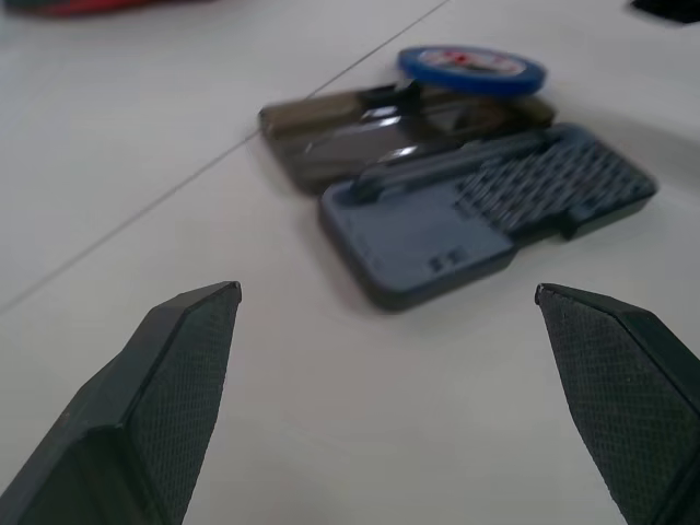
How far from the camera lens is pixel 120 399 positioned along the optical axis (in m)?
0.056

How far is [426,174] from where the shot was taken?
0.230 m

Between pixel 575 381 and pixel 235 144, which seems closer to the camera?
pixel 575 381

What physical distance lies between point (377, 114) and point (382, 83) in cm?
4.9

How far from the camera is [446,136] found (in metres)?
0.290

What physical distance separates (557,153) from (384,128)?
110 millimetres

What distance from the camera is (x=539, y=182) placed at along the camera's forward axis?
243mm

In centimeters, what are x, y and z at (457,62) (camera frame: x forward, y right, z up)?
(31.6, 7.9, 14.8)

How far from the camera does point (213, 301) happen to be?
8.3 centimetres

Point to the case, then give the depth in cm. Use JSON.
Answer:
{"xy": [481, 208], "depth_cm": 22.6}

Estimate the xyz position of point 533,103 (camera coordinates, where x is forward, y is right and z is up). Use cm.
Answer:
(31.8, 13.6, 12.0)

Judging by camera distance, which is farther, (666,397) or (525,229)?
(525,229)

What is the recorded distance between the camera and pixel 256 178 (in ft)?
0.814

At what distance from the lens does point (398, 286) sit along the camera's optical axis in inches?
7.40

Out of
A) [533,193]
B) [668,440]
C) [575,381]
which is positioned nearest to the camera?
[668,440]

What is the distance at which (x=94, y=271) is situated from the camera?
19.6 centimetres

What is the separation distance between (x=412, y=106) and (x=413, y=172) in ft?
0.341

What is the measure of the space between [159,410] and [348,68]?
1.105 feet
